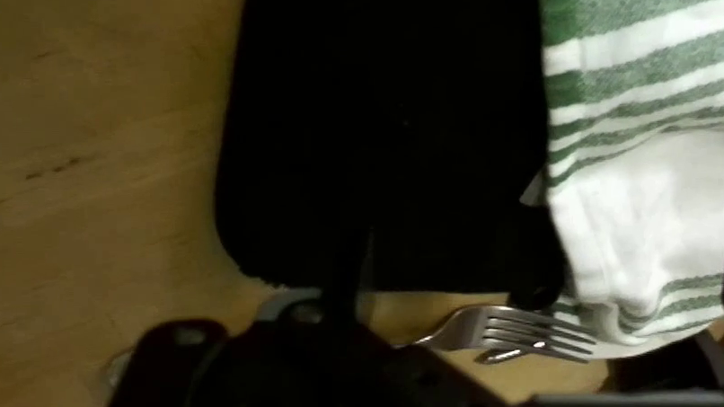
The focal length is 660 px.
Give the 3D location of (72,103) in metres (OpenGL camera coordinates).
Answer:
(-0.086, 0.030, -0.205)

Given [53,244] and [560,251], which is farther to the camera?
[560,251]

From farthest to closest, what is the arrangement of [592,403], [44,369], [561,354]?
[561,354] → [44,369] → [592,403]

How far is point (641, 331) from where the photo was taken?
0.30m

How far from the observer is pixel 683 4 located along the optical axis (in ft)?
0.72

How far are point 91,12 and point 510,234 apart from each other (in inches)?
6.54

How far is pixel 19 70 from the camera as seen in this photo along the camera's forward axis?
0.20 metres

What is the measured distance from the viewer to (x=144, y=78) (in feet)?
0.68

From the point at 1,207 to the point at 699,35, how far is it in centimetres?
24.0

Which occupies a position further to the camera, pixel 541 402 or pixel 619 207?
pixel 619 207

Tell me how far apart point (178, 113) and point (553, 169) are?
131mm

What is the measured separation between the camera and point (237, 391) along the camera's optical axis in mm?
114

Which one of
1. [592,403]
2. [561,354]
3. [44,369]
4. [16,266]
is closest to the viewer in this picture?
[592,403]

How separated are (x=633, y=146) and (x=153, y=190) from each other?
0.583 feet

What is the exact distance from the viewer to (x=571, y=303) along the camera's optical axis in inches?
11.73

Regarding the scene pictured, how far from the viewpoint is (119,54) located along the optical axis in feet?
0.66

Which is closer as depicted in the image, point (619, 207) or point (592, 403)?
point (592, 403)

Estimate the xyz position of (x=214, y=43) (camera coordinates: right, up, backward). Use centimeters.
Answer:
(-4.5, 4.9, -20.6)

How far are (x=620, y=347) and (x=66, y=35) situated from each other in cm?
26.2

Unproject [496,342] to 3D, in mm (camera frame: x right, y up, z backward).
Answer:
(64, -66, -311)

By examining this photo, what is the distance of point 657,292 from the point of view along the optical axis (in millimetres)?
281

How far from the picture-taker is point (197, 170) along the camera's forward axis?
22.7 centimetres

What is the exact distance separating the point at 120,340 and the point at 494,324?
158 millimetres
